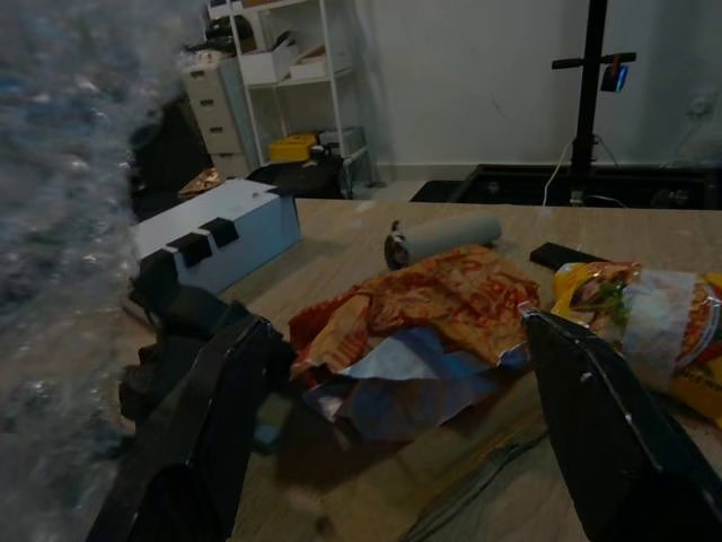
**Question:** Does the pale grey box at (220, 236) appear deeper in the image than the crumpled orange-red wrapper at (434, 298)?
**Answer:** yes

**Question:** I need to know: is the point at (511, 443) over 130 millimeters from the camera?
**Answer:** yes

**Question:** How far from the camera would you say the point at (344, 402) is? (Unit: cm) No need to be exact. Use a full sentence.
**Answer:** The z-distance from the camera to the point at (344, 402) is 25 centimeters.

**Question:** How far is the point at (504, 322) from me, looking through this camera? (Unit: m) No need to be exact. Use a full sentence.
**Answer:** The distance between the lens and the point at (504, 322) is 0.25 meters.

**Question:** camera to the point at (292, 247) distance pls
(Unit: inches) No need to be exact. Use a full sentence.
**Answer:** The distance between the lens and the point at (292, 247) is 19 inches.

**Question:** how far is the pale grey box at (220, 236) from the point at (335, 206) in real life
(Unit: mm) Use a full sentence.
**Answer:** The direct distance between the point at (335, 206) and the pale grey box at (220, 236) works out to 180 millimeters.

